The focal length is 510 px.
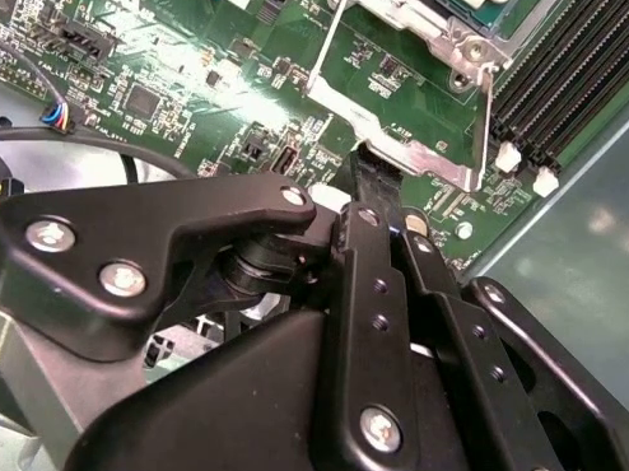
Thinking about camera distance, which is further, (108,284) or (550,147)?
(550,147)

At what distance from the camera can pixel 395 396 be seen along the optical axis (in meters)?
0.07

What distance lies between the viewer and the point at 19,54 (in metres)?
0.18

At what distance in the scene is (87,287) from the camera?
67 millimetres

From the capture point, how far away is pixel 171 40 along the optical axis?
0.18 metres

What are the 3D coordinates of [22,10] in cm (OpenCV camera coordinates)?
(-10.6, -8.1, 17.9)

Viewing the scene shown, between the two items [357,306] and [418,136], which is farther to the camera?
[418,136]

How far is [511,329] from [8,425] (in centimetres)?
17.1

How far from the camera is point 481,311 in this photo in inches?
4.09

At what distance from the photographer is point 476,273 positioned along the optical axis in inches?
9.26

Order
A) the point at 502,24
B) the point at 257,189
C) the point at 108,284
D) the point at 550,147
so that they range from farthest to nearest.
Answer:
the point at 550,147 → the point at 502,24 → the point at 257,189 → the point at 108,284

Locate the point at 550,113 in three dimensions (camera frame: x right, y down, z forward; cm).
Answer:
(9.3, -4.8, 19.3)

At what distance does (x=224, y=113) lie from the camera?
20.0cm

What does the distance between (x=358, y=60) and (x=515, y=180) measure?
0.284 feet

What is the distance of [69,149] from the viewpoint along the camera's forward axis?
22.4cm

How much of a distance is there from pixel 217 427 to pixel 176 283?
4.2cm

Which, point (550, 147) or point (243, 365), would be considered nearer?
point (243, 365)

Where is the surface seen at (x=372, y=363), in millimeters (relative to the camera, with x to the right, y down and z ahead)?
(9, 19, 75)

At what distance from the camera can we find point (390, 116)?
0.20 metres

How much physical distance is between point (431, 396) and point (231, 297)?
4.7cm

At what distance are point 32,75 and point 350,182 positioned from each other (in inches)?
5.29

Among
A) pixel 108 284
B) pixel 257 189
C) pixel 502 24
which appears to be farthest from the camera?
pixel 502 24
